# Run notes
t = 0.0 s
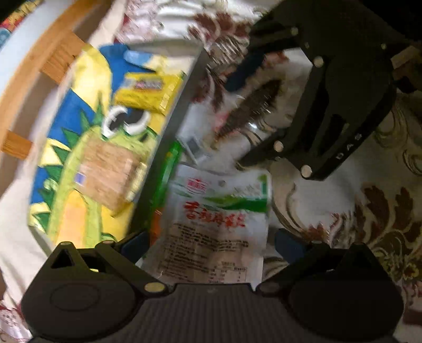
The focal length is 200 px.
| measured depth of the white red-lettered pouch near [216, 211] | 164 mm |
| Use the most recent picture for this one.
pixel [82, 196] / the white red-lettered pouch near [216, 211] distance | 211 mm |
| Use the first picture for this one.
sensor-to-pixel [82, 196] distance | 243 mm |
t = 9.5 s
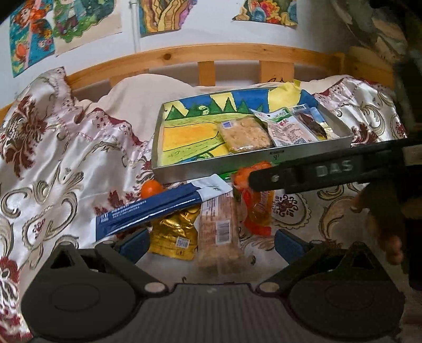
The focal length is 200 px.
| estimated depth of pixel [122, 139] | 345 mm |
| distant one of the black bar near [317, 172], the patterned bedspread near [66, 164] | The patterned bedspread |
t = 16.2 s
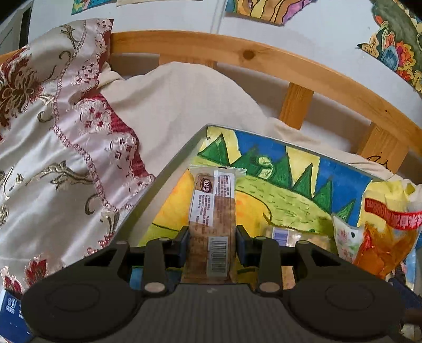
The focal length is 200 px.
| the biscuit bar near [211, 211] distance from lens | 161 mm |
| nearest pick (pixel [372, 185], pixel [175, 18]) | Pixel [372, 185] |
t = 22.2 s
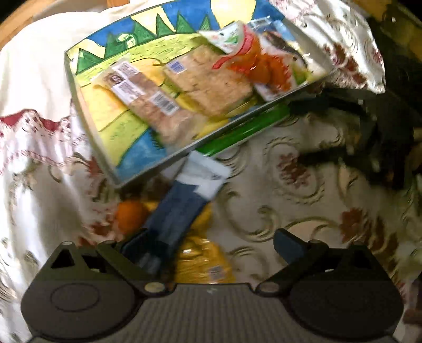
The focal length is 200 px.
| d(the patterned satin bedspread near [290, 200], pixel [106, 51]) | 329 mm |
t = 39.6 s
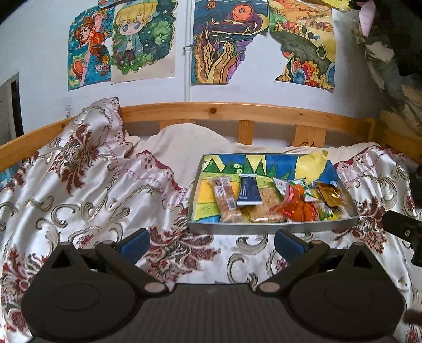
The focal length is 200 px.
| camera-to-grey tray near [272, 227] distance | 337 mm |
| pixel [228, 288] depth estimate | 59 mm |
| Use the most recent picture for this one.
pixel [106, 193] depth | 389 mm |
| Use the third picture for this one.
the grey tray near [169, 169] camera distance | 210 mm |
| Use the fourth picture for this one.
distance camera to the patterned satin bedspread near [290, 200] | 199 mm |
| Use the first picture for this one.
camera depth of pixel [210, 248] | 148 mm |
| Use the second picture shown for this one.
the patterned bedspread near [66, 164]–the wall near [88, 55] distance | 434 mm |
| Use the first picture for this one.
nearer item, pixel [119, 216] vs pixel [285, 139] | Pixel [285, 139] |
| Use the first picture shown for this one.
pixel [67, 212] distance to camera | 249 mm |
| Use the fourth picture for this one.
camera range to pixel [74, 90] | 181 mm |
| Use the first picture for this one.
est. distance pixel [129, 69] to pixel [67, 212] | 246 mm |
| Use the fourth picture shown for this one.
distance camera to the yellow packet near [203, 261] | 168 mm |
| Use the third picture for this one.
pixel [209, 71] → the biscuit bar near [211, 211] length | 242 mm |
